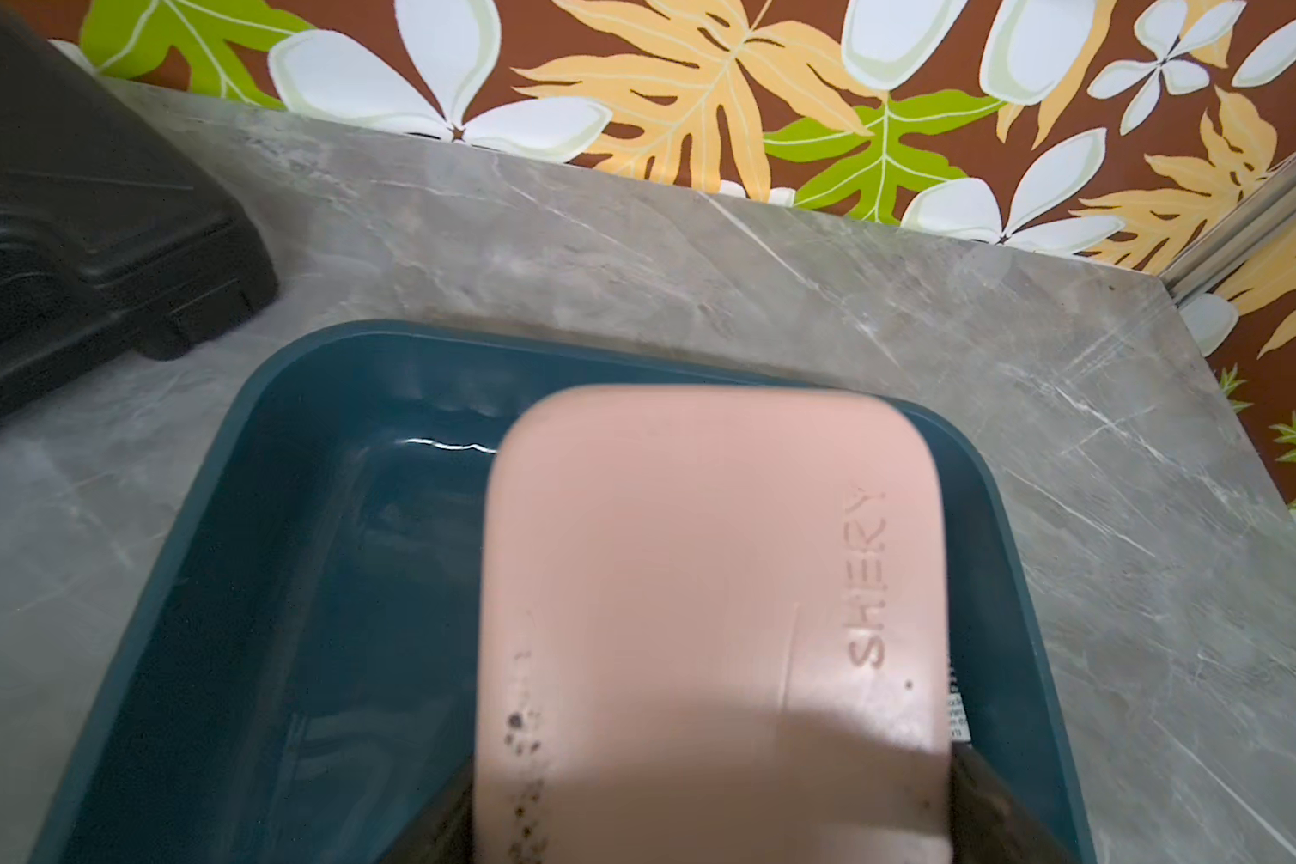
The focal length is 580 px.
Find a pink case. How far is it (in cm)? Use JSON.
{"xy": [709, 787], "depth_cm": 7.3}
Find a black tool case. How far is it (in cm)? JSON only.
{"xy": [80, 251], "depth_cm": 24.2}
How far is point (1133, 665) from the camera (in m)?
0.370
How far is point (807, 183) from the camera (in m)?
0.506
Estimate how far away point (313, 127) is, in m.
0.389
